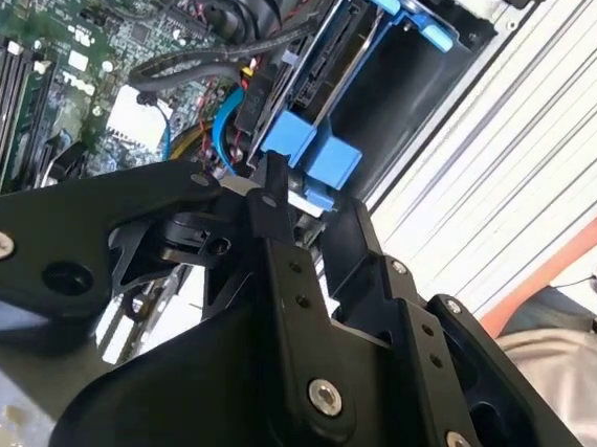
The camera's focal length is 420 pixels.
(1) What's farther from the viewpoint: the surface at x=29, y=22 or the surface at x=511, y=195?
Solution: The surface at x=511, y=195
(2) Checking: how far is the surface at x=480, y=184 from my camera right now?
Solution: 0.400 m
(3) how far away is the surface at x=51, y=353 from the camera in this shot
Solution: 0.067 m
